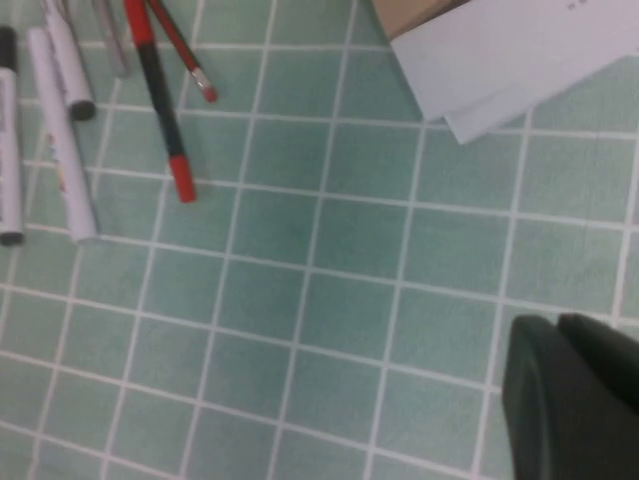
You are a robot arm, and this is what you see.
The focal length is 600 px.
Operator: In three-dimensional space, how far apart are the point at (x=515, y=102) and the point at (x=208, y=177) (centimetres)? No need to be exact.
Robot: 17 cm
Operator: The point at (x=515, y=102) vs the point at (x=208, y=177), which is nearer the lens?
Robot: the point at (x=515, y=102)
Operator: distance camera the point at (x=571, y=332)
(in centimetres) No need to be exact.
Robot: 10 cm
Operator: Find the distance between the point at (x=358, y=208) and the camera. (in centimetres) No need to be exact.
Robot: 31 cm
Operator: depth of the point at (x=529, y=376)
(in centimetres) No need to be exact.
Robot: 9 cm
